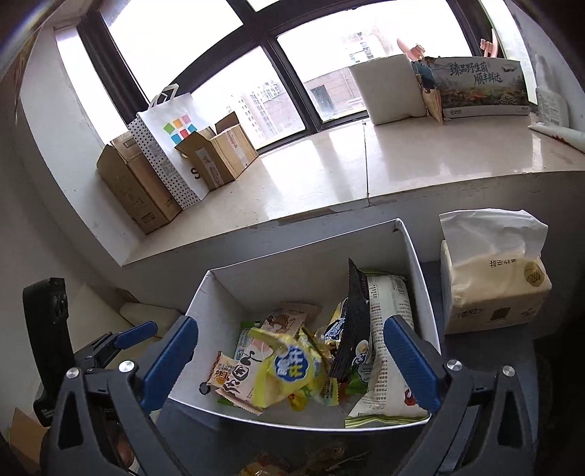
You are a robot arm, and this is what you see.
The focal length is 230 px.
Query: Which is more close to camera, the yellow bag seen at [288, 370] or the spot at pixel [355, 222]? Tell me briefly.
Result: Closer: the yellow bag seen at [288, 370]
Query: What's the depth of the black chip bag seen at [353, 329] in this frame? Tell me briefly.
Result: Estimated at 172 mm.
Query: What distance separates the spot at pixel [244, 329] from the camera? Tell me briefly.
Result: The spot at pixel [244, 329] sits about 369 mm away.
